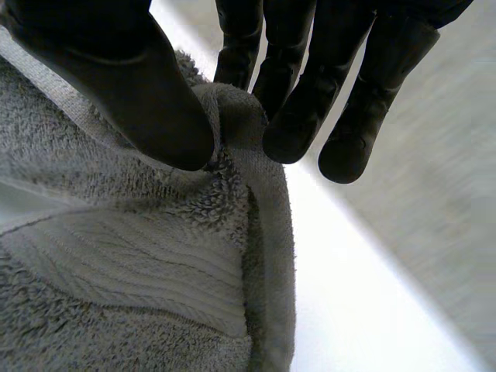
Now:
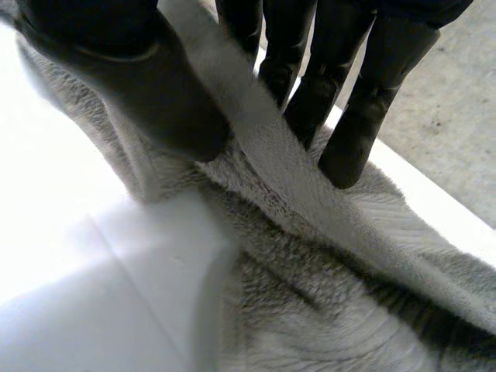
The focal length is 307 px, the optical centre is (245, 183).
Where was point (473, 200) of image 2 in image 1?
[388, 210]
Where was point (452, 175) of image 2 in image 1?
[374, 188]
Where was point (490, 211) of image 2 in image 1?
[399, 220]
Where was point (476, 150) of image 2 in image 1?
[393, 170]
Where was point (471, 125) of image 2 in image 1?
[392, 148]
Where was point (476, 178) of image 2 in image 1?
[391, 193]
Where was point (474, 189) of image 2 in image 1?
[390, 201]
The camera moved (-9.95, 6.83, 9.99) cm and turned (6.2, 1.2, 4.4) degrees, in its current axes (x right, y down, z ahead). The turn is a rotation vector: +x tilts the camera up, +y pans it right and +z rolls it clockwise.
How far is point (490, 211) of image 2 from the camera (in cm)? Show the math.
In image 1: (399, 220)
Lens distortion: small
Corrected for the turn = (399, 220) rotated by (-6.2, -1.2, -4.4) degrees = (397, 242)
Parallax in x = 397 - 490 = -93 px
Pixels from centre = 397 - 245 = 152 px
Depth = (focal length * move right - pixels from centre * move ahead) / parallax = (307 * (-9.95) - 152 * 9.99) / (-93) = (-3054.65 - 1518.48) / (-93) = -4573.13 / (-93) = 49.2 cm
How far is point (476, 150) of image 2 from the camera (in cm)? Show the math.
In image 1: (393, 170)
Lens distortion: small
Corrected for the turn = (393, 170) rotated by (-6.2, -1.2, -4.4) degrees = (385, 192)
Parallax in x = 385 - 476 = -91 px
Pixels from centre = 385 - 245 = 140 px
Depth = (focal length * move right - pixels from centre * move ahead) / parallax = (307 * (-9.95) - 140 * 9.99) / (-91) = (-3054.65 - 1398.6) / (-91) = -4453.25 / (-91) = 48.9 cm
